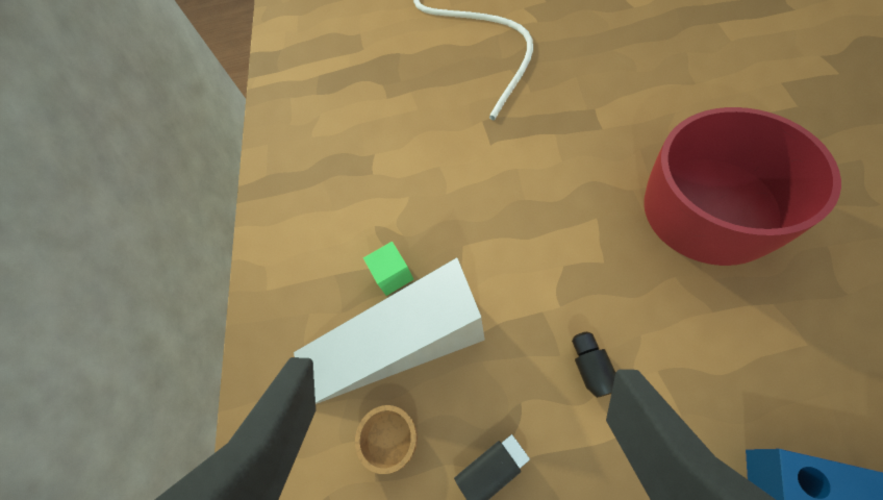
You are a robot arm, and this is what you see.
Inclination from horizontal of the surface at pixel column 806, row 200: 87°
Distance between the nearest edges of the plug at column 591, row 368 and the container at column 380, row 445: 0.110m
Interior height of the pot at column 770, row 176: 0.048m
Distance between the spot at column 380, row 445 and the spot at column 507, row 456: 0.082m
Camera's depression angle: 62°
